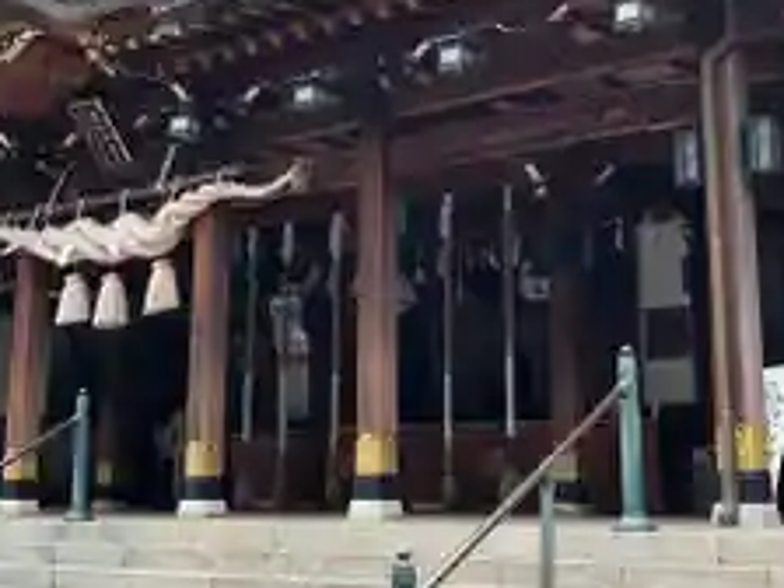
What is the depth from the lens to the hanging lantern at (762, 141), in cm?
817.2
